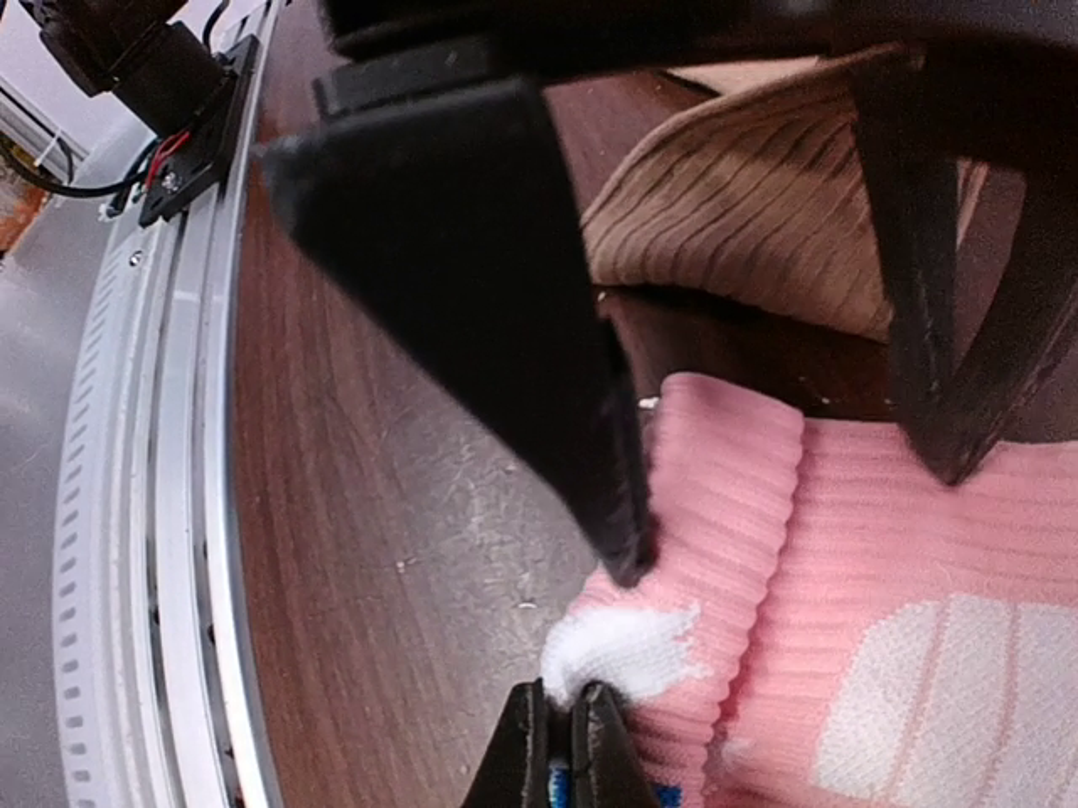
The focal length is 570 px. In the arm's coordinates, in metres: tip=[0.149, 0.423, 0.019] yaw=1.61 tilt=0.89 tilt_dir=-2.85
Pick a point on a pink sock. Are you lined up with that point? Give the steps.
Pink sock: pixel (876, 554)
Where the gripper would land if lowered vertically: (579, 699)
Gap right in the image ≈ 0.060 m
Gap up in the image ≈ 0.023 m
Image right, in the arm's axes = (cos(yaw), sin(yaw)) = (cos(1.61), sin(1.61)) = (-0.039, 0.999)
Image up, in the arm's axes = (-sin(yaw), cos(yaw)) = (-0.999, -0.039)
Move = gap right × image right + gap up × image up = 0.060 × (-0.039, 0.999) + 0.023 × (-0.999, -0.039) = (-0.025, 0.059) m
Goal = tip + move = (0.149, 0.423) + (-0.025, 0.059) = (0.124, 0.482) m
Length of the move = √((-0.025)² + 0.059²) = 0.064 m
Lined up (within 0.02 m)? 0.064 ≥ 0.02, so no
